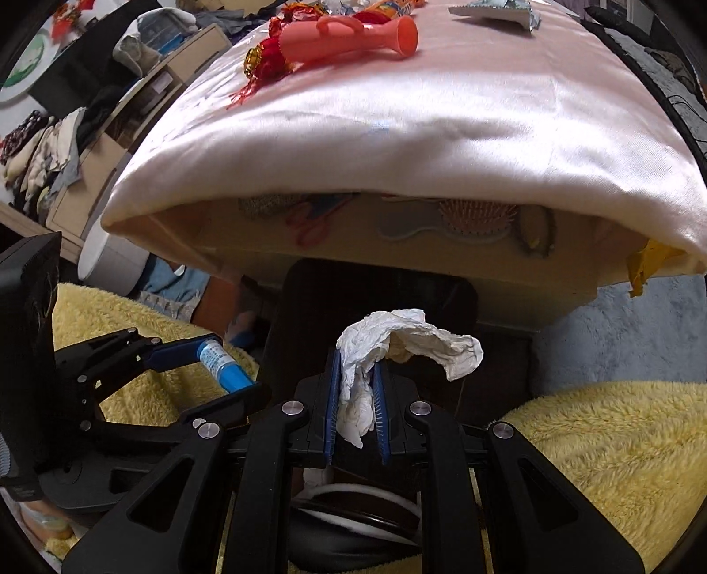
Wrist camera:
What is the depth value of the spot at (146, 264)? (Unit: centimeters) A rough figure will do. Tell me briefly.
Roughly 80 centimetres from the viewpoint.
What is the depth value of the spot at (247, 281)? (Unit: centimeters) A rough figure will do. Tell me briefly.
Roughly 61 centimetres from the viewpoint.
What is the depth value of the spot at (475, 352)? (Unit: centimeters) A rough figure will do. Tell me briefly.
Roughly 12 centimetres from the viewpoint.
What is the depth value of the spot at (310, 515)? (Unit: centimeters) A rough figure will do. Tell me briefly.
Roughly 23 centimetres from the viewpoint.
